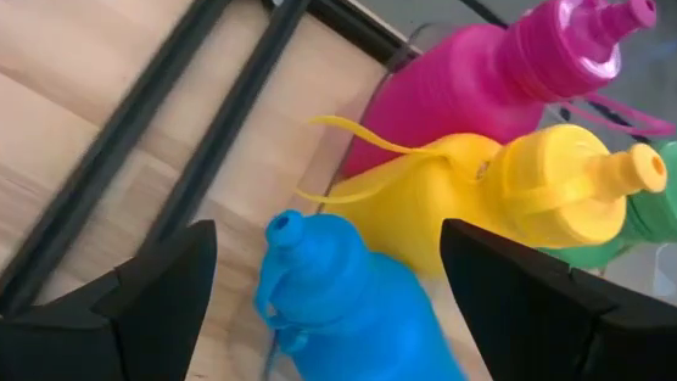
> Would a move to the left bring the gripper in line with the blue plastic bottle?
no
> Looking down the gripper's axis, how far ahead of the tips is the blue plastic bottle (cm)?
3.3
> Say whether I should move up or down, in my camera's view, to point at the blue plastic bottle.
down
